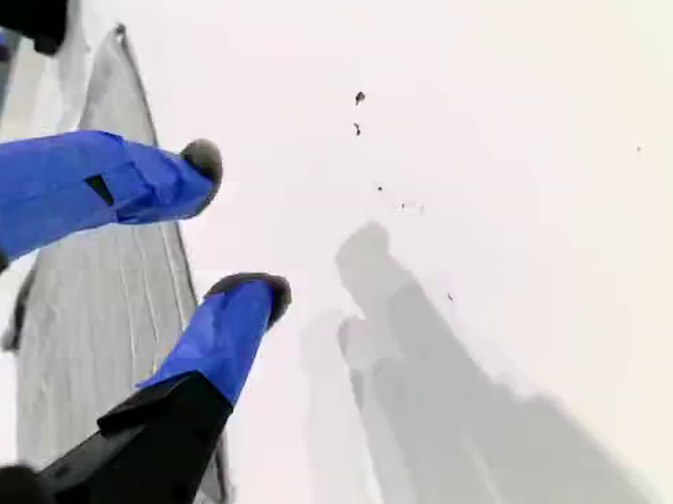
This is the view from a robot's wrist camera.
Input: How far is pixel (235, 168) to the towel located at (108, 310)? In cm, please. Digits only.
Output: 14.4
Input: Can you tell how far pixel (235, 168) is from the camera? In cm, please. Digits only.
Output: 22.5
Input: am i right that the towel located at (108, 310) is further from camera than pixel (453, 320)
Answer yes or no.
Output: Yes
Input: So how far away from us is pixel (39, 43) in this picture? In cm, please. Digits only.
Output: 67.8
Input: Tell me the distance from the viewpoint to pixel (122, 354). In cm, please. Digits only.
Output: 29.4
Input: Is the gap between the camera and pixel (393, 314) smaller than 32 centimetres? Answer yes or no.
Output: Yes
